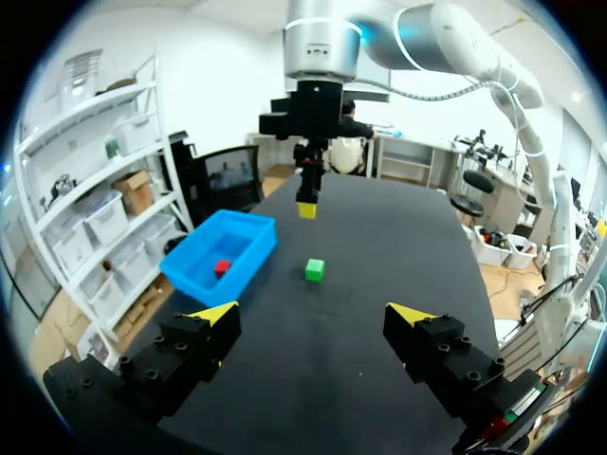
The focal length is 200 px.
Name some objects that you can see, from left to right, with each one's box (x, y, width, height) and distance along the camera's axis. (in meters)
white plastic bin: [138, 213, 46, 46], 1.304 m
blue plastic bin: [160, 210, 117, 97], 0.488 m
black office chair: [194, 145, 70, 69], 1.153 m
red cube: [214, 260, 17, 19], 0.372 m
green cube: [305, 259, 19, 23], 0.376 m
white storage shelf: [383, 152, 48, 17], 2.541 m
black office chair: [451, 170, 43, 48], 1.239 m

